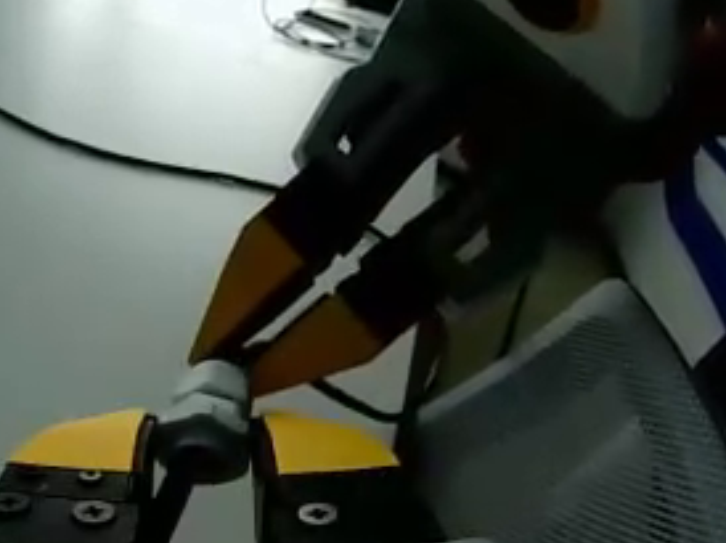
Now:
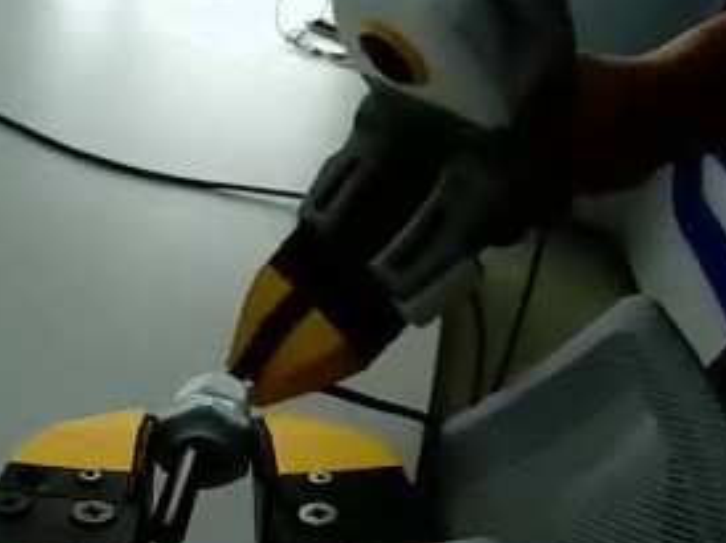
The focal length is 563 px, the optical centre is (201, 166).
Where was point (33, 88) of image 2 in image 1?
[22, 76]
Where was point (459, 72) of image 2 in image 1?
moved
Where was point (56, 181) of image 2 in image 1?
[43, 168]
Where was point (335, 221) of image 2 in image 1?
moved
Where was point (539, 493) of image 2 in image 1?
[518, 481]
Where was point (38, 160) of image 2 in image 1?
[25, 147]
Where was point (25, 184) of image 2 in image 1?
[11, 171]
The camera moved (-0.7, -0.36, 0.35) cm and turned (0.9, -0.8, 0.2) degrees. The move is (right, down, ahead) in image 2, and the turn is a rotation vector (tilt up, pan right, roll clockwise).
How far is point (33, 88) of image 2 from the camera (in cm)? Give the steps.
In image 1: (22, 76)
Lens distortion: too large to triangulate
Depth by eye: about 65.2 cm
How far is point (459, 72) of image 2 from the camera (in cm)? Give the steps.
In image 1: it moved, so can't triangulate
Depth by eye: about 16.0 cm
